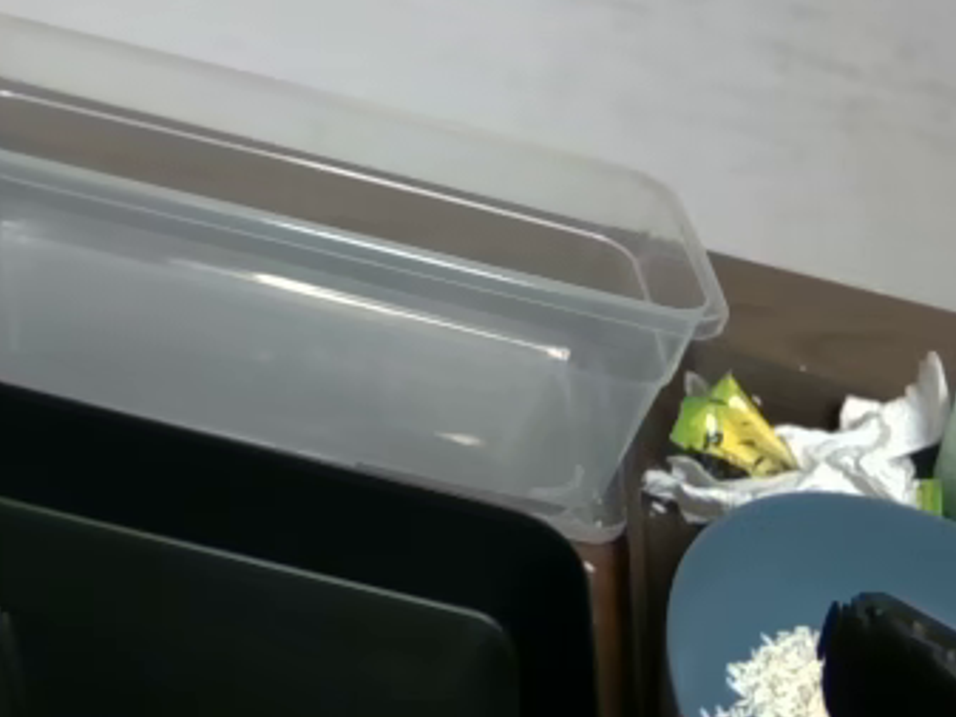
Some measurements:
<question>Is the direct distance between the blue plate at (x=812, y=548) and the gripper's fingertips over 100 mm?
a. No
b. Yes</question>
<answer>b</answer>
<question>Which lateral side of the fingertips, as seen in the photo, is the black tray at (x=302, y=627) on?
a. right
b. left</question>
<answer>b</answer>
